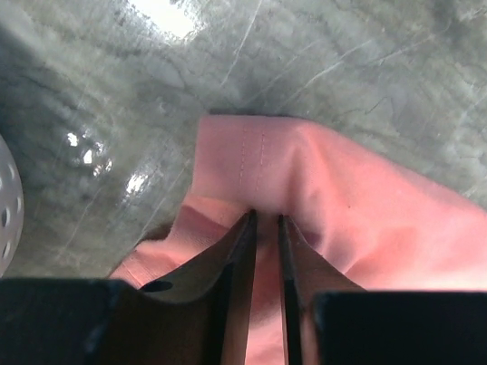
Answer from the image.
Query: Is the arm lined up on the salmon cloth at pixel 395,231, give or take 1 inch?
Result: No
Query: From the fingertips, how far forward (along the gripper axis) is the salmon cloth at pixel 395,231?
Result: 0.8 centimeters
